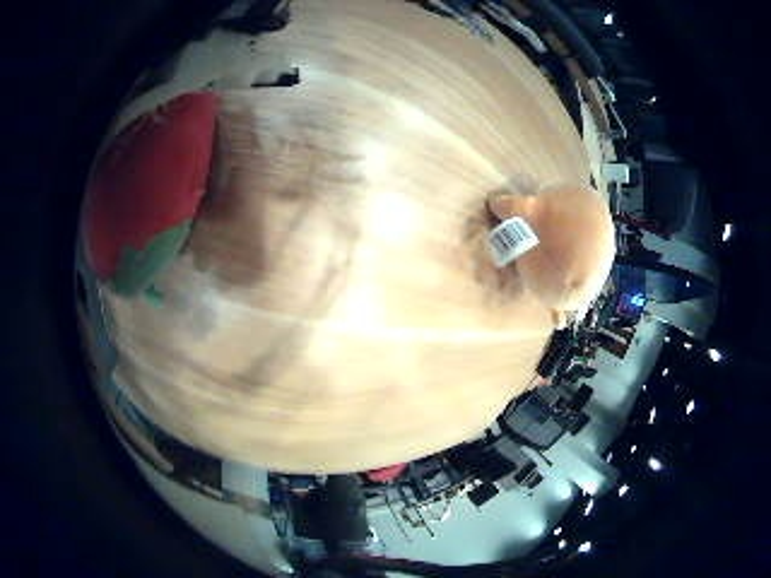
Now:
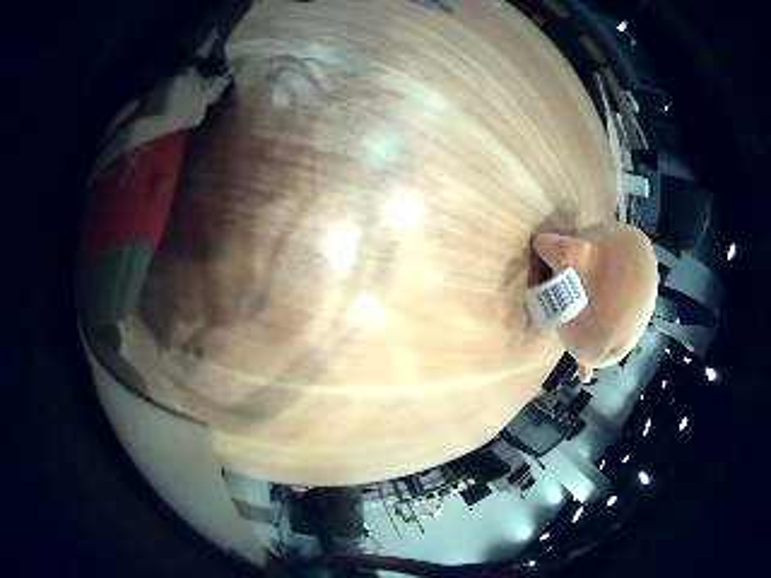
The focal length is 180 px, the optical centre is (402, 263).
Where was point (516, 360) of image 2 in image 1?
[498, 323]
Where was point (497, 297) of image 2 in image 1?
[462, 249]
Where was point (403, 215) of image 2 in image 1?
[376, 184]
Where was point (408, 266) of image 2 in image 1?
[382, 220]
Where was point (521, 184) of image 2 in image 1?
[471, 160]
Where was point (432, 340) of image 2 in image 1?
[409, 287]
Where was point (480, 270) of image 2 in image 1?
[442, 225]
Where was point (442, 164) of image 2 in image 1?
[402, 149]
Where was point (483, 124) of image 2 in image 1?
[433, 118]
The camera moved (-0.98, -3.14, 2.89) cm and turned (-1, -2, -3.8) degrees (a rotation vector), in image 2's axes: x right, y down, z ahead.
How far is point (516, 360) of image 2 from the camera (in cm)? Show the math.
Same point in image 1: (498, 323)
Lens distortion: too large to triangulate
Depth by eye ≈ 16.5 cm
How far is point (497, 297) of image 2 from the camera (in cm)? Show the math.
Same point in image 1: (462, 249)
Lens distortion: small
With the camera's turn undone = (462, 249) rotated by (1, 2, 3.8) degrees = (470, 250)
Shift in y = 250 - 297 = -47 px
Pixels from centre = 250 - 263 = -13 px
Depth = (focal length · move down - pixels from centre · move ahead) / shift = (180 · (-3.14) - (-13) · 2.89) / (-47) = (-565.2 - (-37.57)) / (-47) = -527.63 / (-47) = 11.2 cm
